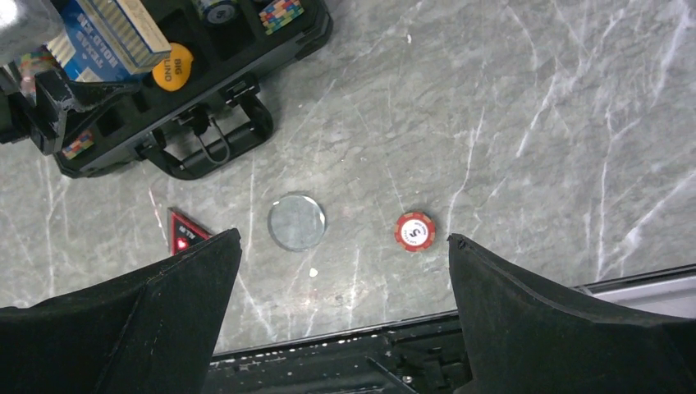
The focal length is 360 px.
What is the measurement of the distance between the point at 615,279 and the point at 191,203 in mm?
456

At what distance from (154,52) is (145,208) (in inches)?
9.11

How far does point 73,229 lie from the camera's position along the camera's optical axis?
0.45 m

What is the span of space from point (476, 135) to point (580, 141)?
0.311ft

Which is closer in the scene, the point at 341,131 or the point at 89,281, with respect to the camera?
the point at 341,131

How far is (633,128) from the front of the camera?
323mm

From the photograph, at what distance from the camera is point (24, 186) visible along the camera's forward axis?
461 millimetres

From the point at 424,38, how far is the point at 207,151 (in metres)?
0.25

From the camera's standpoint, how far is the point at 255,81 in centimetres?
34.2

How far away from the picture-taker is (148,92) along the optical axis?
0.37m

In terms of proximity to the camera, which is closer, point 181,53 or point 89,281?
point 181,53

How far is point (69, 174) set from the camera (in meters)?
0.38

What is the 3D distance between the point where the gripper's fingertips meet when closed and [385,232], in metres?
0.23

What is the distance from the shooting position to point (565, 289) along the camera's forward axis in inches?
3.47

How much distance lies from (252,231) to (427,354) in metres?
0.23

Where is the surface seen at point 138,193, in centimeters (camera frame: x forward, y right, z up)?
(42.9, -26.2, 0.2)

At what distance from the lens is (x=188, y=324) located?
0.347 feet

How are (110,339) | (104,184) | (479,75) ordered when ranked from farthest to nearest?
(104,184) > (479,75) > (110,339)

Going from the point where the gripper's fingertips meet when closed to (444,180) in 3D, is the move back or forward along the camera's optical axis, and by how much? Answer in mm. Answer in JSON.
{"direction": "forward", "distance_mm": 210}

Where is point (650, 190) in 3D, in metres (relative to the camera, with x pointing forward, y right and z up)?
(0.326, 0.274, 0.004)

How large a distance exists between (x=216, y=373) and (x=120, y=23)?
0.39m

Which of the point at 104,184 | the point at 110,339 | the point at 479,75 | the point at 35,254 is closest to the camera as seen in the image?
the point at 110,339

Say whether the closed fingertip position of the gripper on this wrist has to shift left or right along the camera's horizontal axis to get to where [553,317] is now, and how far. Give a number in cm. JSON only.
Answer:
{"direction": "right", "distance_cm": 4.5}

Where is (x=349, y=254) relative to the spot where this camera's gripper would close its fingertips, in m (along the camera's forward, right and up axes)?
(0.238, 0.000, -0.045)

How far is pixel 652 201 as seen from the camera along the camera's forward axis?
12.85 inches

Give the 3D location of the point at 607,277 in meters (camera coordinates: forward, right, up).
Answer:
(0.341, 0.245, -0.079)

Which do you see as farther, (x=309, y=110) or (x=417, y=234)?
(x=309, y=110)
